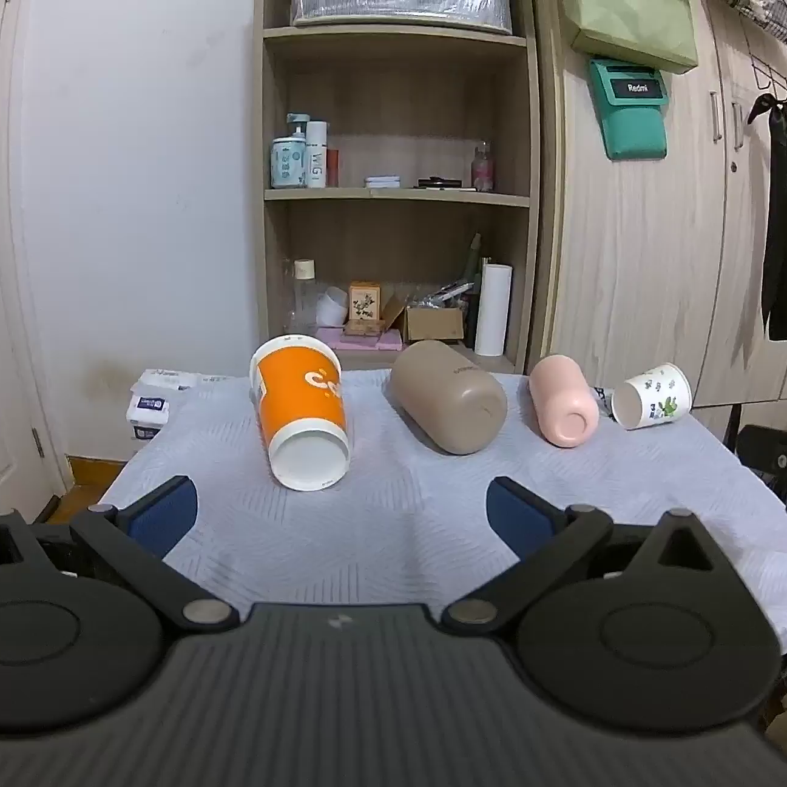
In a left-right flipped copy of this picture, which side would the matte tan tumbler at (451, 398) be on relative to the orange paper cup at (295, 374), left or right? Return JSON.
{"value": "left"}

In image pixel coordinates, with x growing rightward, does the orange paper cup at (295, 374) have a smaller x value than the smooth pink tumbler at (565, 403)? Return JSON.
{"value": "yes"}

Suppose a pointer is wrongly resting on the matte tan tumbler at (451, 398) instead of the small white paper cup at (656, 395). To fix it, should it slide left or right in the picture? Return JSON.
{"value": "right"}

